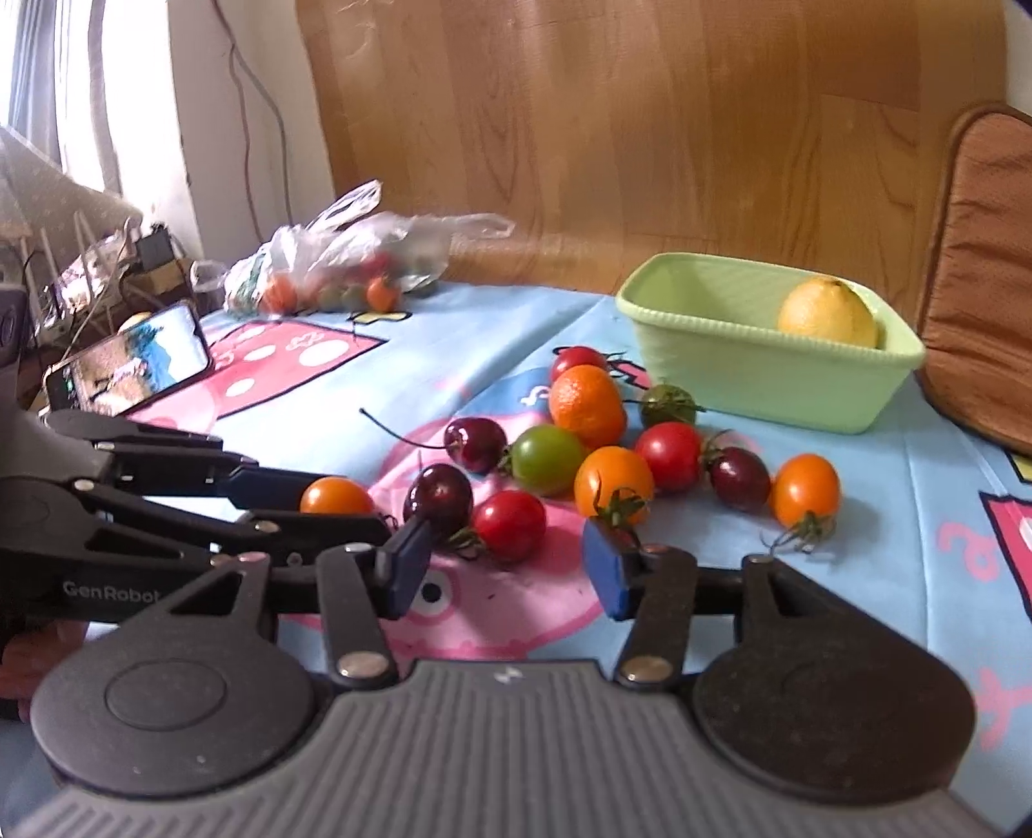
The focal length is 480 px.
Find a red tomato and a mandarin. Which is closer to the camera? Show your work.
Red tomato: pixel (509, 524), depth ~ 15.7 cm
Mandarin: pixel (587, 405), depth ~ 19.9 cm
Depths: 15.7 < 19.9
Answer: red tomato
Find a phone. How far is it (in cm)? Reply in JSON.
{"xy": [129, 367], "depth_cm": 31.0}
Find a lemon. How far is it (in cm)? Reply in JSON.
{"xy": [828, 311], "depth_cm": 22.4}
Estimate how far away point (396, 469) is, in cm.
22.0
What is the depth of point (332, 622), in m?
0.066
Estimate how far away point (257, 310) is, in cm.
44.3
